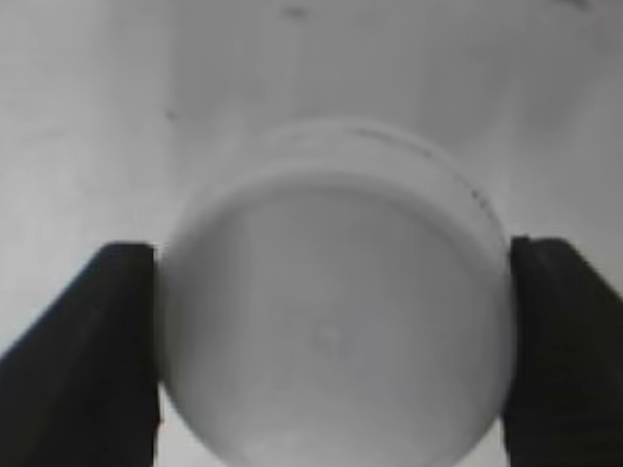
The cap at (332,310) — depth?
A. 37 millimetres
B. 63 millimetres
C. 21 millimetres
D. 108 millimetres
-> D
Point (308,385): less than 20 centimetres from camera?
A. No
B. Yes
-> B
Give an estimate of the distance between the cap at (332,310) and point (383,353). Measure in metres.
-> 0.007 metres
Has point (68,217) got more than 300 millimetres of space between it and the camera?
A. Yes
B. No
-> B
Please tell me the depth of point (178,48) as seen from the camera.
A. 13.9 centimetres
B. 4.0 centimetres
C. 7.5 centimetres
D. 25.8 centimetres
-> A
